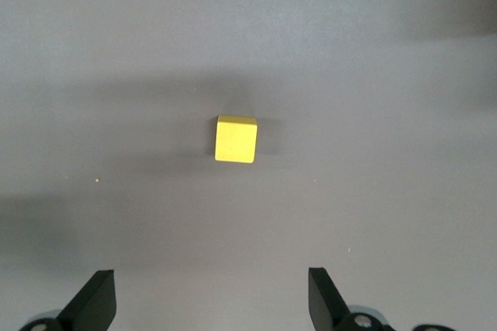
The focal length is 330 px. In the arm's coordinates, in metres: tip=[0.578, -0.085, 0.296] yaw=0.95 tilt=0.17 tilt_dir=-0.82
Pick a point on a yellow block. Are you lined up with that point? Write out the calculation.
Yellow block: pixel (237, 139)
Where the gripper would land: (229, 144)
Error right in the picture: about 0.009 m
Error up in the picture: about 0.006 m
Picture right, in the arm's axes = (cos(yaw), sin(yaw)) = (cos(0.95), sin(0.95)) = (0.582, 0.813)
Picture up, in the arm's axes = (-sin(yaw), cos(yaw)) = (-0.813, 0.582)
Move = error right * picture right + error up * picture up = 0.009 * (0.582, 0.813) + 0.006 * (-0.813, 0.582) = (0.000, 0.011) m
New position = tip + move = (0.578, -0.085) + (0.000, 0.011) = (0.578, -0.074) m
Length of the move = sqrt(0.000^2 + 0.011^2) = 0.011 m
Lined up (within 0.02 m)? 0.011 < 0.02, so yes
